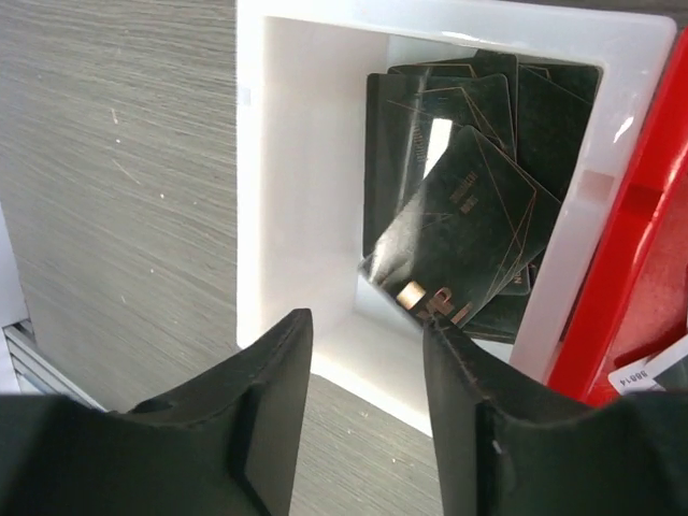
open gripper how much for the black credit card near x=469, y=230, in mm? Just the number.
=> 53
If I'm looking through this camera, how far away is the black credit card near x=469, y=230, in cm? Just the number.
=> 19.2
